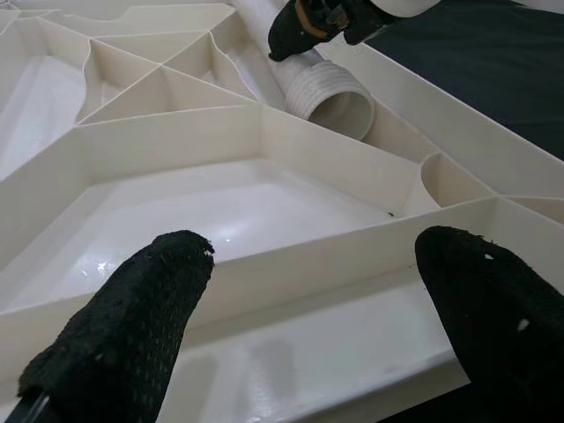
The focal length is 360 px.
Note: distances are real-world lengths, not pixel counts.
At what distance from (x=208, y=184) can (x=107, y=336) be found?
164 millimetres

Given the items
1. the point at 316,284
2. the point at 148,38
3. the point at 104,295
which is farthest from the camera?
the point at 148,38

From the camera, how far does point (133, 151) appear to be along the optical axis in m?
0.216

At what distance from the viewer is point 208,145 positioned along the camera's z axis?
22.7 centimetres

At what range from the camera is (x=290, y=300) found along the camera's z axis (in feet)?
0.499

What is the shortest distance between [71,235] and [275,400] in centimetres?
13.0

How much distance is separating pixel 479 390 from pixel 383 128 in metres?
0.204

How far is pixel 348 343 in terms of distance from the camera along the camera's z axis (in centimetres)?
13.7

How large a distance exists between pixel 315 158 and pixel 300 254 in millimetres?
99

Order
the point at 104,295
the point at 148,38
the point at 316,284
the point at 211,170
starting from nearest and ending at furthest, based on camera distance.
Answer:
the point at 104,295 → the point at 316,284 → the point at 211,170 → the point at 148,38

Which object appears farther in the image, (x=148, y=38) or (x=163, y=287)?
(x=148, y=38)

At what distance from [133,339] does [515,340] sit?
0.067 meters

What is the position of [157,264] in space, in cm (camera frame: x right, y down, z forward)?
(-2.6, 1.1, 7.6)

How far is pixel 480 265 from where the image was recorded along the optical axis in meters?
0.075

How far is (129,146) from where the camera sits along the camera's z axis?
21.5 centimetres

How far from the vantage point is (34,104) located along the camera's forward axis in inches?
10.48

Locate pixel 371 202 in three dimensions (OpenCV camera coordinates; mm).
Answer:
(52, -6, 213)

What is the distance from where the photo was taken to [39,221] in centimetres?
17.9

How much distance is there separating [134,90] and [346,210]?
0.548 feet

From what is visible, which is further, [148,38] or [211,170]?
[148,38]

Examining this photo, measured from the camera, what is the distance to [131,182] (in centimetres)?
21.6

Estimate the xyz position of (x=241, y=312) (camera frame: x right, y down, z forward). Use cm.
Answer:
(-1.7, 4.1, 14.6)

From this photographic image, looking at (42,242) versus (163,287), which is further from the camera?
(42,242)
